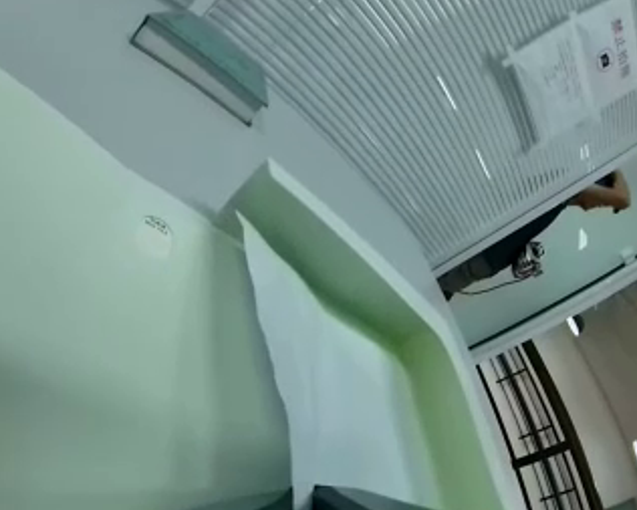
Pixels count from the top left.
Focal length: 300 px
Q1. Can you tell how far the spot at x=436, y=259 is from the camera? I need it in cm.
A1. 110.4

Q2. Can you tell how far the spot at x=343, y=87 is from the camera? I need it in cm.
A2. 69.7

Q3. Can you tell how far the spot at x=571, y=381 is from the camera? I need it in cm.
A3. 420.2

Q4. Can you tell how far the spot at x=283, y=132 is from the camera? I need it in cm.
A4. 48.2

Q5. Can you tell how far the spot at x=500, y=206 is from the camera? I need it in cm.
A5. 98.5

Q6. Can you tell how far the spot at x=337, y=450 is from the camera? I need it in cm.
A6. 13.4

